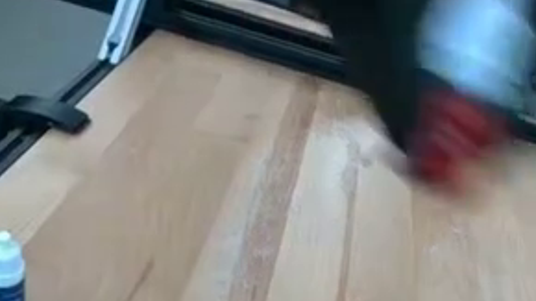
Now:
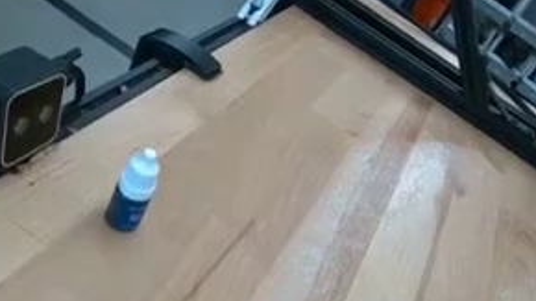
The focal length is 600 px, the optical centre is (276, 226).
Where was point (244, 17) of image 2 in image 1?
[105, 57]
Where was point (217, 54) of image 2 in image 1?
[82, 104]
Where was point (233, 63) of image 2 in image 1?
[103, 107]
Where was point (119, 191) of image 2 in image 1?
out of view
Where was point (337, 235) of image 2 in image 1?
[243, 248]
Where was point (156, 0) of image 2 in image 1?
[54, 58]
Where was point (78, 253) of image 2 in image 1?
out of view
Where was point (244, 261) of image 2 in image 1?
out of view
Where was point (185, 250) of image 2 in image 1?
out of view
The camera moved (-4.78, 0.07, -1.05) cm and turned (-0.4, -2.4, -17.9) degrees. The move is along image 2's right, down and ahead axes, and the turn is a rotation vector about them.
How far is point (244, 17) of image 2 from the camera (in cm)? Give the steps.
Match in image 1: (105, 57)
Lens distortion: small
Without the rotation = (105, 57) rotated by (0.4, 2.4, 17.9) degrees = (191, 14)
Parallax in x = 191 − 244 = -53 px
Pixels from centre = 191 − 276 = -85 px
Depth = (focal length × move right − pixels from centre × move ahead) ÷ parallax = (600 × (-4.78) − (-85) × (-1.05)) ÷ (-53) = (-2868 − 89.25) ÷ (-53) = -2957.25 ÷ (-53) = 55.8 cm
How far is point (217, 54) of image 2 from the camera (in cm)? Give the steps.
Match in image 1: (82, 104)
Lens distortion: small
Without the rotation = (82, 104) rotated by (0.4, 2.4, 17.9) degrees = (156, 52)
Parallax in x = 156 − 217 = -61 px
Pixels from centre = 156 − 276 = -120 px
Depth = (focal length × move right − pixels from centre × move ahead) ÷ parallax = (600 × (-4.78) − (-120) × (-1.05)) ÷ (-61) = (-2868 − 126) ÷ (-61) = -2994 ÷ (-61) = 49.1 cm
